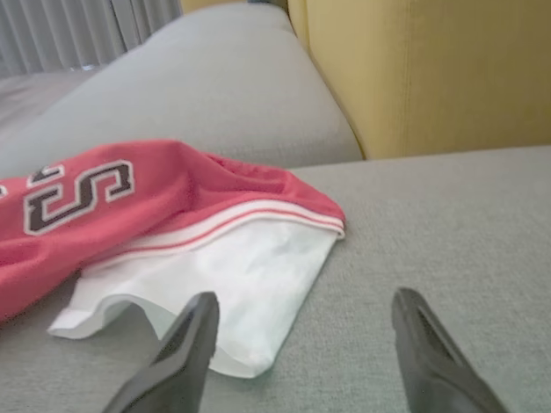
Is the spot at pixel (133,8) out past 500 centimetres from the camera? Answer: No
